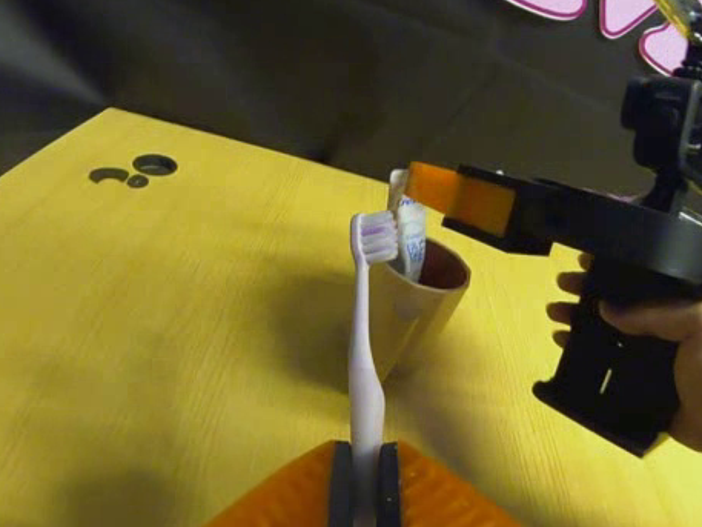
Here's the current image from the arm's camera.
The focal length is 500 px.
camera-to-pixel column 480, row 245 distance (centimeters) = 61.2
proximity winner pixel column 406, row 377 vs pixel column 317, row 89 = pixel column 406, row 377
spatial distance pixel column 480, row 245 to pixel column 406, row 377 (centimeters) = 29.3
nearer to lens (pixel column 240, row 83 / pixel column 418, row 430) = pixel column 418, row 430
farther from lens, pixel column 685, row 245 or pixel column 544, row 151 = pixel column 544, row 151
